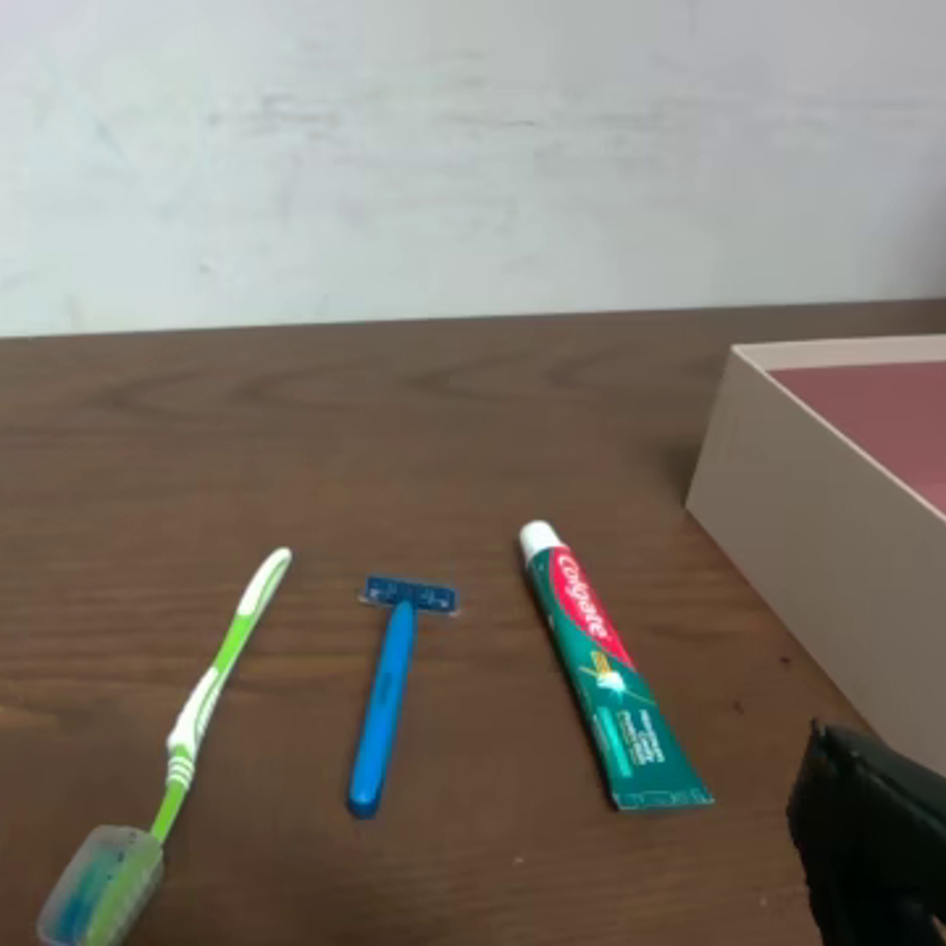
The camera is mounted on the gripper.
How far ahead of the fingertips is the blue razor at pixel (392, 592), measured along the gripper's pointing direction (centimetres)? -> Around 23.5 cm
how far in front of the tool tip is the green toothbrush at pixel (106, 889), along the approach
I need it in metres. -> Around 0.095 m
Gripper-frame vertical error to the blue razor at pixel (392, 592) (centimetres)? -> Down: 13.4 cm
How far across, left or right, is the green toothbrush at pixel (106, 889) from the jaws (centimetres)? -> Left: 7.6 cm
